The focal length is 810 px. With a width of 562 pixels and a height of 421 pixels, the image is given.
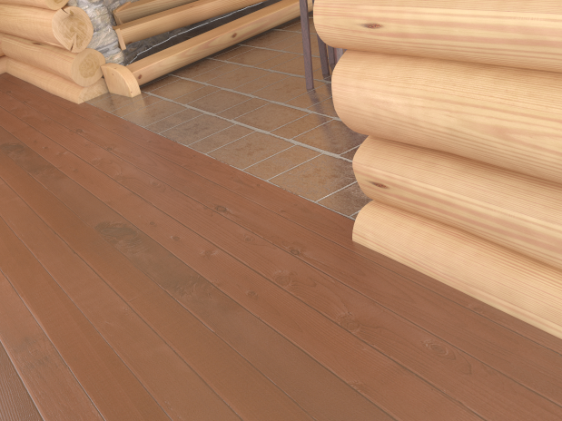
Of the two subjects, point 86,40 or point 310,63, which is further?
point 86,40

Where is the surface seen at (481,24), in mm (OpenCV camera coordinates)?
(639, -597, 2632)

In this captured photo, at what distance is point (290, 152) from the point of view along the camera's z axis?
16.4 ft

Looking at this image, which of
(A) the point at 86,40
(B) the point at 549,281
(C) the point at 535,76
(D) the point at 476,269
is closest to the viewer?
(C) the point at 535,76

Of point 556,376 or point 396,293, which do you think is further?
point 396,293

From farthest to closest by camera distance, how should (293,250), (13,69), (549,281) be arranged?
1. (13,69)
2. (293,250)
3. (549,281)

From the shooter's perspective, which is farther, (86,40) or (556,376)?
(86,40)

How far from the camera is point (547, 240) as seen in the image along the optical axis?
9.21 feet

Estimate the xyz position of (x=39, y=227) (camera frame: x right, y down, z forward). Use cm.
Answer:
(-151, 11, 494)

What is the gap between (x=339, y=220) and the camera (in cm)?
403

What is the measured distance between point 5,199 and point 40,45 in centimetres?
338

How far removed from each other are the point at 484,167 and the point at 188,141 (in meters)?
3.00

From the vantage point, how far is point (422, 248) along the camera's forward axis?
3408 millimetres

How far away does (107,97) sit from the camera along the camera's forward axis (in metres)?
7.46

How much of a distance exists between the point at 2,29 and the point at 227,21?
2683 mm

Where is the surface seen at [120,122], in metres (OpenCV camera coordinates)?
(-1.33, -0.73, 6.58)

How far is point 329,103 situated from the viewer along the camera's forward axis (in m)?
5.66

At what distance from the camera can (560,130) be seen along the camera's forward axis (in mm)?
2500

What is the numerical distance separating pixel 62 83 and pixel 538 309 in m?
6.17

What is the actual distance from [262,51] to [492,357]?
5.16m

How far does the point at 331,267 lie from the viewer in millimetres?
3632

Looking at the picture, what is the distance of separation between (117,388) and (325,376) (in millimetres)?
851

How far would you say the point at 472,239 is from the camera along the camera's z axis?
3233 mm
